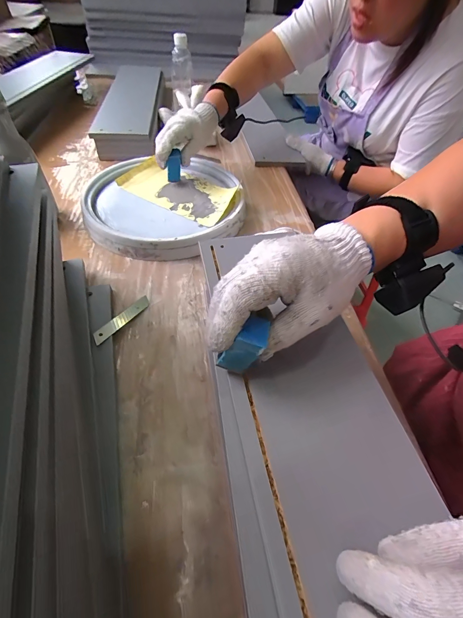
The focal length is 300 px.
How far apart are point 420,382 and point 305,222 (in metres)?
0.353

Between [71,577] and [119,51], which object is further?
[119,51]

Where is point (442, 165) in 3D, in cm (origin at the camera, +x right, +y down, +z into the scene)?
(20.2, -13.7, 29.1)

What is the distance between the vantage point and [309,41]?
0.663 m

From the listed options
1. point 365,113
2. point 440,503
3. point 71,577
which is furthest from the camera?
point 365,113

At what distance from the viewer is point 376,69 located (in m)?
0.646

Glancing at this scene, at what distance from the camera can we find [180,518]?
280 mm

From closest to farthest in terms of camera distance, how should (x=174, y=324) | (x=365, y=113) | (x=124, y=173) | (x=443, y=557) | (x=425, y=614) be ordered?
(x=425, y=614) → (x=443, y=557) → (x=174, y=324) → (x=124, y=173) → (x=365, y=113)

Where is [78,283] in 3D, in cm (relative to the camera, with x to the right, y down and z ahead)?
(-22.0, -3.7, 43.6)

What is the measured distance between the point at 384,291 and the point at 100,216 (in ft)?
1.532

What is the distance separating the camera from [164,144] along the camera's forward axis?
21.69 inches

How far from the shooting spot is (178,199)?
0.582m

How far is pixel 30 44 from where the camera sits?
1024 mm

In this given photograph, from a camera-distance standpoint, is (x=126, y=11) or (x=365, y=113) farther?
(x=126, y=11)

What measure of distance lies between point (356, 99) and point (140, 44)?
1.098 m

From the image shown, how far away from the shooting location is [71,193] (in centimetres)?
63.3

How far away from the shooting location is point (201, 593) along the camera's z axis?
0.247 metres

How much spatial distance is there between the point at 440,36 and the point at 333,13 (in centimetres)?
21.9

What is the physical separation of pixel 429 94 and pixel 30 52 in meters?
1.211

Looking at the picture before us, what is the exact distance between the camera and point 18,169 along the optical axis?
336 millimetres

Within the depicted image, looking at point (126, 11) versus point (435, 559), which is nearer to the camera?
point (435, 559)

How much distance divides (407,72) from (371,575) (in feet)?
2.673

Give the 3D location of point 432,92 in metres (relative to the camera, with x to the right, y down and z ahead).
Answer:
(0.392, -0.421, 0.593)
